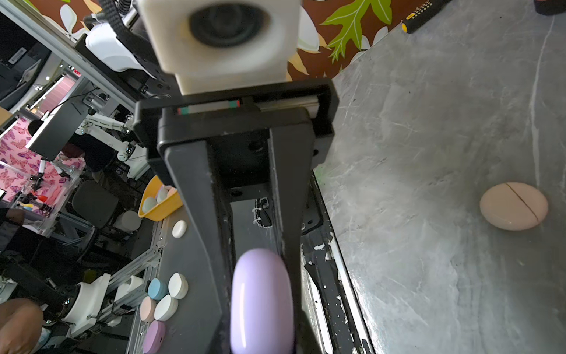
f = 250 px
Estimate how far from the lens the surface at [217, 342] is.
7.6 centimetres

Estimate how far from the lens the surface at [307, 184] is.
11.2 centimetres

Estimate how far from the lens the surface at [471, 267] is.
29.2 centimetres

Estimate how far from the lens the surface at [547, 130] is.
32.1 centimetres

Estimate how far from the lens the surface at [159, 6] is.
5.1 centimetres

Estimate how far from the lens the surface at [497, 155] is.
33.7 centimetres

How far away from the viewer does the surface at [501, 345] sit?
24.9 centimetres

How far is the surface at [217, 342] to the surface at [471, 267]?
31.4 centimetres

